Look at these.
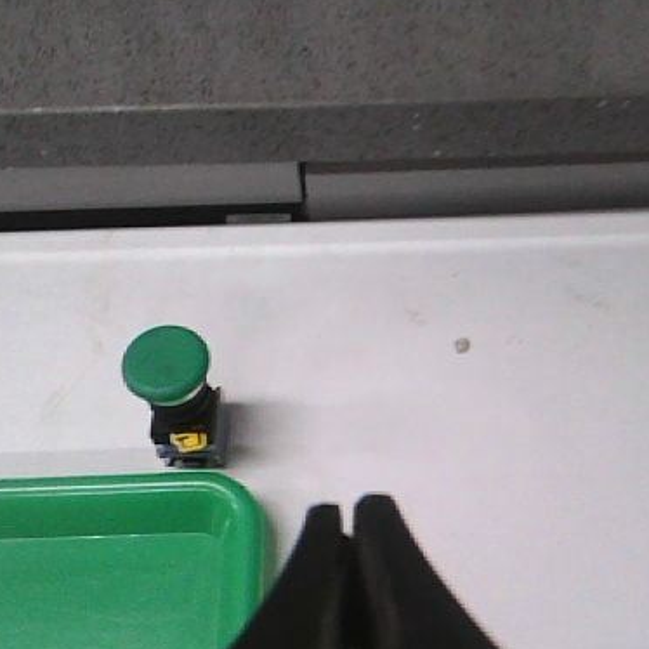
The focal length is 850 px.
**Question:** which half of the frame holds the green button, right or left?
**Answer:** left

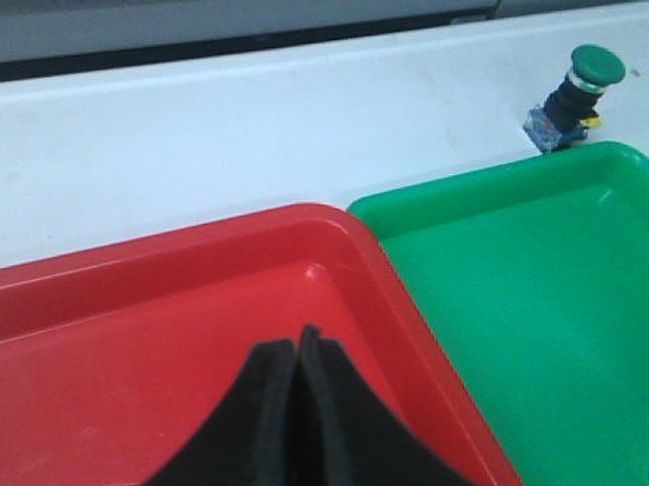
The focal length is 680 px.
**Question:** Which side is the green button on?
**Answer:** right

